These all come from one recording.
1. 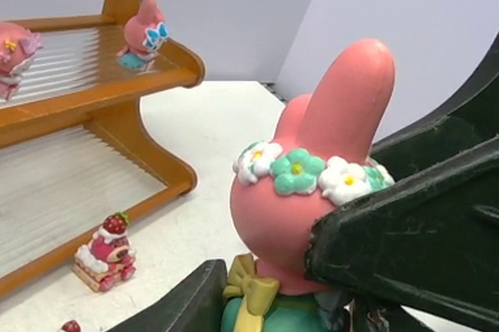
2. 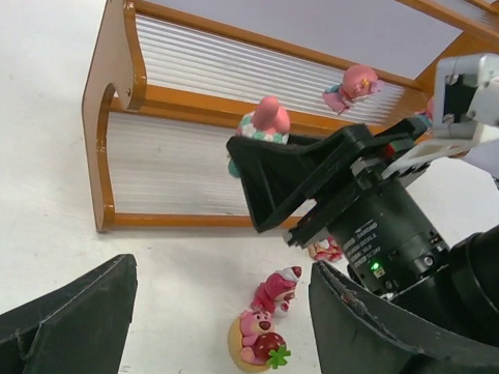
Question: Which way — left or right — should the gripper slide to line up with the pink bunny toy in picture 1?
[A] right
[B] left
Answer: [B]

